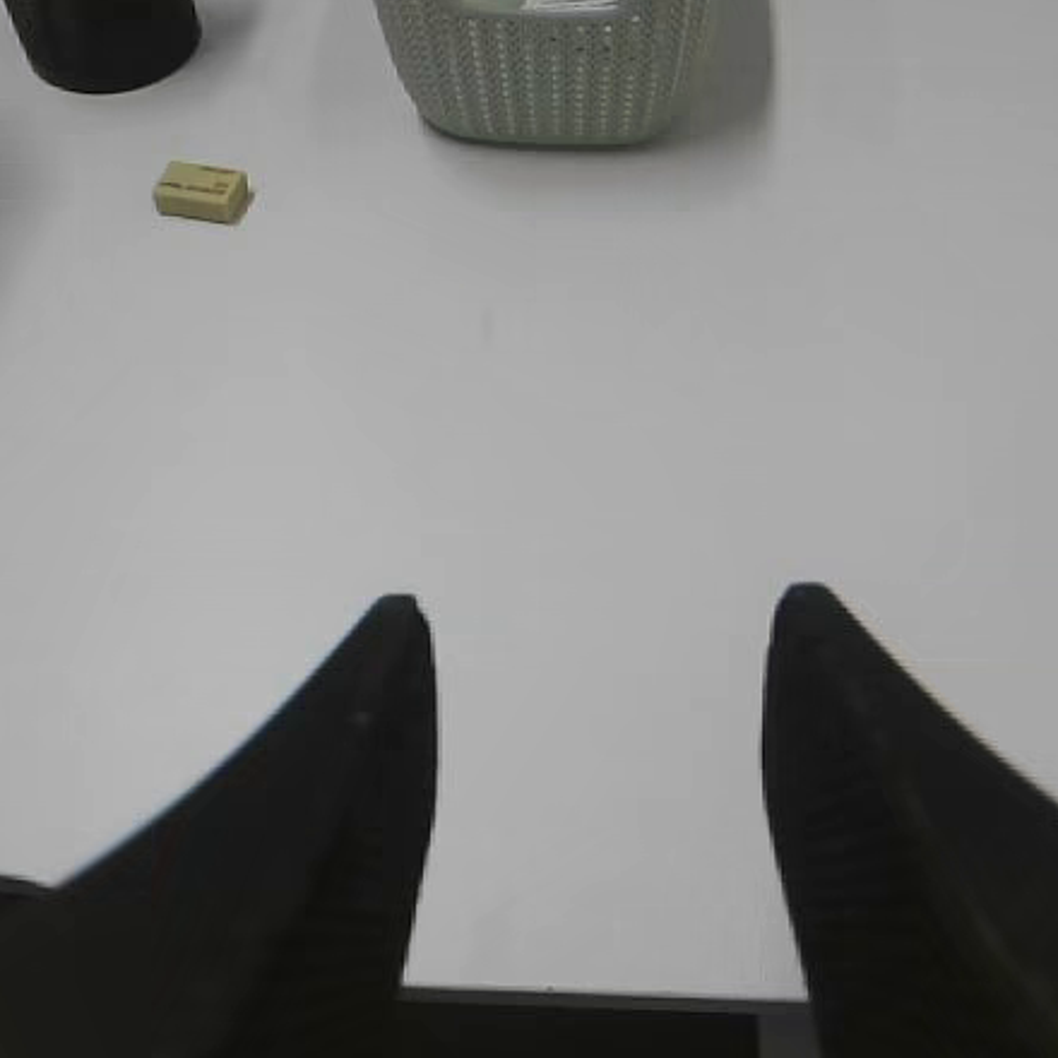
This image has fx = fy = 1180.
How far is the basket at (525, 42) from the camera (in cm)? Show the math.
Actual size ≈ 13.4 cm
Opposite edges: (383, 25), (712, 25)
Apparent size = 712 - 383 = 329 px
Depth = focal length * actual size / apparent size = 1180 * 13.4 / 329 = 48.1 cm
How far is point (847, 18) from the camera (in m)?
0.587
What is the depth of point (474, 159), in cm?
51.8
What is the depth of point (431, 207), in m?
0.498
